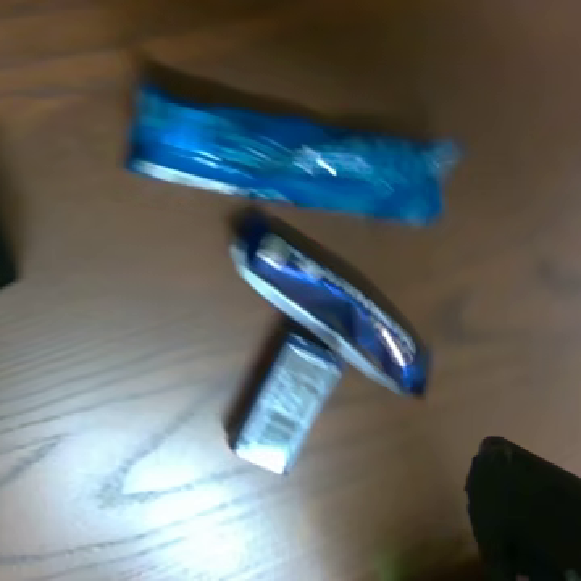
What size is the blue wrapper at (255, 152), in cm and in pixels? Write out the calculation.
True size ≈ 17.2 cm
Edges: (132, 129), (442, 187)
Size in pixels = √((442 - 132)² + (187 - 129)²) = 315 px
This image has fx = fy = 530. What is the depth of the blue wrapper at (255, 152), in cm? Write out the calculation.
Distance = focal length · true size / size in pixels = 530 · 17.2 / 315 = 28.9 cm
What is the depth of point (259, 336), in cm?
32.1
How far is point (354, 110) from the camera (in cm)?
31.1
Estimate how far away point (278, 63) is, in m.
0.302
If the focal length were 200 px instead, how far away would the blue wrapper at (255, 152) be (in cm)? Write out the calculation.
Distance = focal length · true size / size in pixels = 200 · 17.2 / 315 = 10.9 cm
